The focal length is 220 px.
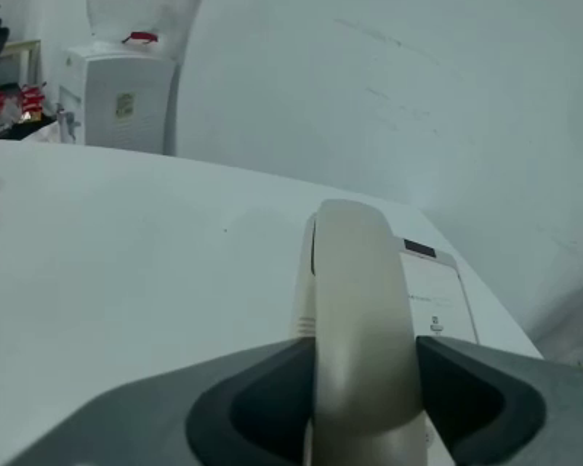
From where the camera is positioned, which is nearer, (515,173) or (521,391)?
(521,391)

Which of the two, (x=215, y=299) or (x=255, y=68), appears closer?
(x=215, y=299)

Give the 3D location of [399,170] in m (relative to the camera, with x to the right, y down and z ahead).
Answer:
(0.238, -0.146, 0.446)

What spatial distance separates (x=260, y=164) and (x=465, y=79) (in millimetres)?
536

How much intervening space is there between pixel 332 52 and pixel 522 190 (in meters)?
0.546

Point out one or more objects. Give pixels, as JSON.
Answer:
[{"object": "cream plastic telephone handset", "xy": [358, 293]}]

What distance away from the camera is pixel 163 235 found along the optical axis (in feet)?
0.658

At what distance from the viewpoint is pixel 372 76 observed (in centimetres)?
38.1

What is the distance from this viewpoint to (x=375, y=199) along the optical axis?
1.355 feet

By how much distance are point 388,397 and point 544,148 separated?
23.22 inches

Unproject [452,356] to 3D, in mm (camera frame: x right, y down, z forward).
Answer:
(53, 45, 57)

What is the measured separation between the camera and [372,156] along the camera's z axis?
460 millimetres

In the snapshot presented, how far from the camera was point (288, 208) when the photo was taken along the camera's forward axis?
29.3 cm

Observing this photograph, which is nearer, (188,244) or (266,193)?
(188,244)

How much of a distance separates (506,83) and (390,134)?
11.09 inches

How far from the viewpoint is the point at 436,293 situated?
5.88 inches

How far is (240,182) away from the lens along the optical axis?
30.8 centimetres

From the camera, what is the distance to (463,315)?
141 millimetres
